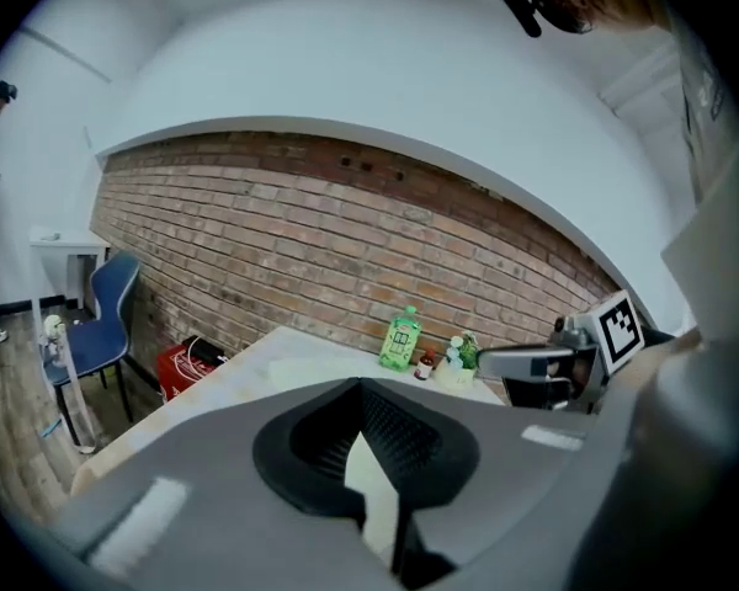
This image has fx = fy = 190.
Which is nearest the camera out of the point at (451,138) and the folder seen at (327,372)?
The folder seen at (327,372).
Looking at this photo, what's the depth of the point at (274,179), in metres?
0.570 m.
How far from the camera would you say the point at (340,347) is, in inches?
24.3 in.
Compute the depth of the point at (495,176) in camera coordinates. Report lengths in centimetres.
46.3 cm.
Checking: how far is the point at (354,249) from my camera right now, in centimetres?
60.3 cm.
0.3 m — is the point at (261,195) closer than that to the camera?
No.
